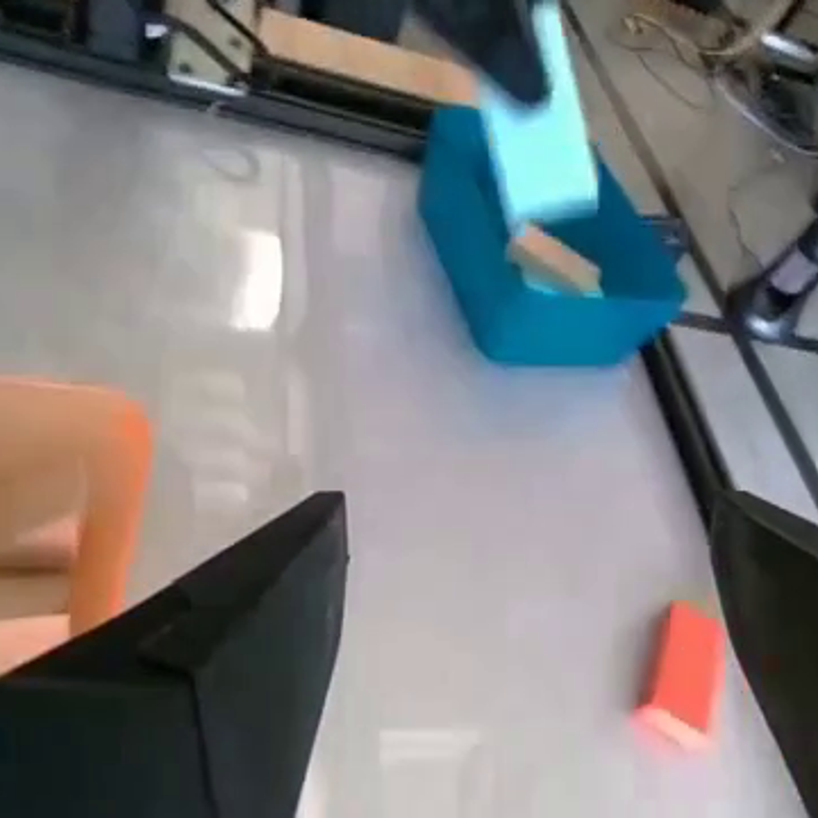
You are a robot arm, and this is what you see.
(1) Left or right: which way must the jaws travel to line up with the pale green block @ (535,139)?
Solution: Right
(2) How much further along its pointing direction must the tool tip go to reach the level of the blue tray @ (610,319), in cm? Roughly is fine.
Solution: 33cm
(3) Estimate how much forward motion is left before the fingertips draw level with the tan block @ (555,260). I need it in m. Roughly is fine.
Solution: 0.39m
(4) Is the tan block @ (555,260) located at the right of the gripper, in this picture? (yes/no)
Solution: Yes
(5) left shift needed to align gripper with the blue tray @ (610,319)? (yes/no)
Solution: No
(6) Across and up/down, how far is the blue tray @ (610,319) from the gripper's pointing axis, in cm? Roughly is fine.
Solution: Right 8cm, then down 5cm
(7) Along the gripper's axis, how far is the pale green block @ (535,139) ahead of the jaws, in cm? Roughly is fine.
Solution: 14cm
